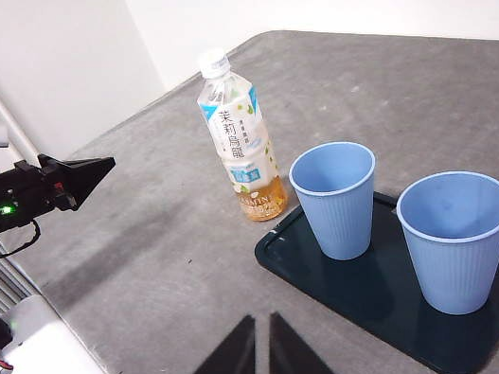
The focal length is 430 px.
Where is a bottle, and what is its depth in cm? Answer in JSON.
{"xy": [228, 103], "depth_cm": 42.4}
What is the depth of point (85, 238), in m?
0.632
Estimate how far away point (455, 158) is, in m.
0.531
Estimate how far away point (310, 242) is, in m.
0.492
